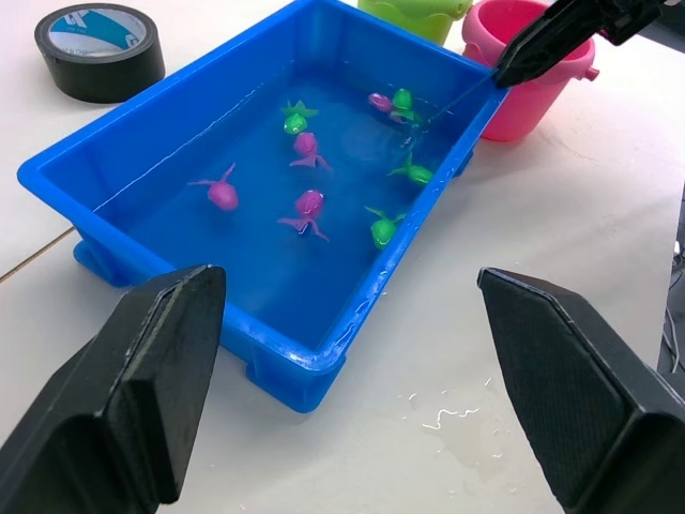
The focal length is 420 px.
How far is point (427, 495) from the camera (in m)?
0.229
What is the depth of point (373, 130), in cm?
37.0
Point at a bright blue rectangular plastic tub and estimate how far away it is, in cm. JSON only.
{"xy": [108, 165], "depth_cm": 25.5}
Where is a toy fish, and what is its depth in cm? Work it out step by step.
Pixel: (307, 206)
Endpoints: (301, 233), (322, 194)
Apparent size = √((322 - 301)² + (233 - 194)²) = 44 px
Physical size ≈ 3.1 cm
Distance = focal length × physical size / apparent size = 420 × 3.1 / 44 = 29.6 cm
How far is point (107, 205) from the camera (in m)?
0.269
